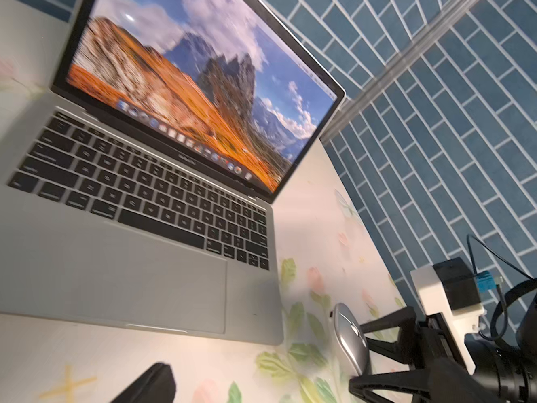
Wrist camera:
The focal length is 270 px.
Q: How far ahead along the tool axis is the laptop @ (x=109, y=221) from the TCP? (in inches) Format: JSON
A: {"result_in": 6.7}
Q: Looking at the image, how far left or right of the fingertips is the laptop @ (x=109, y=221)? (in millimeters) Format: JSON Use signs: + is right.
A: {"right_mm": -186}
